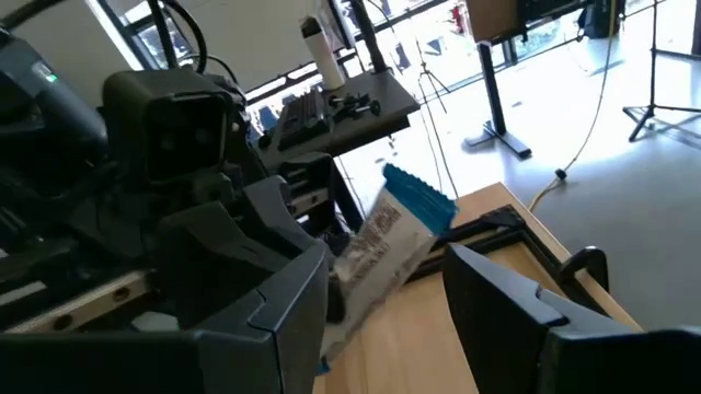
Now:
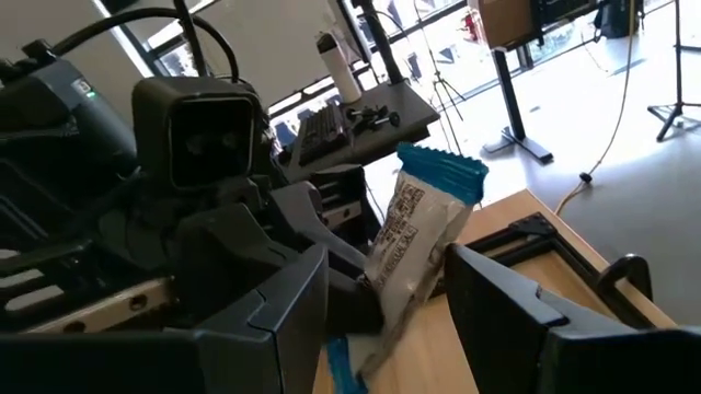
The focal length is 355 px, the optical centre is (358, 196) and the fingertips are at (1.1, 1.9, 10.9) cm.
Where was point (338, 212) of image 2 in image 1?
[306, 199]
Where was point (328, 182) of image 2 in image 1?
[297, 168]
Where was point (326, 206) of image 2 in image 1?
[295, 192]
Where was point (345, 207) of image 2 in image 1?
[313, 194]
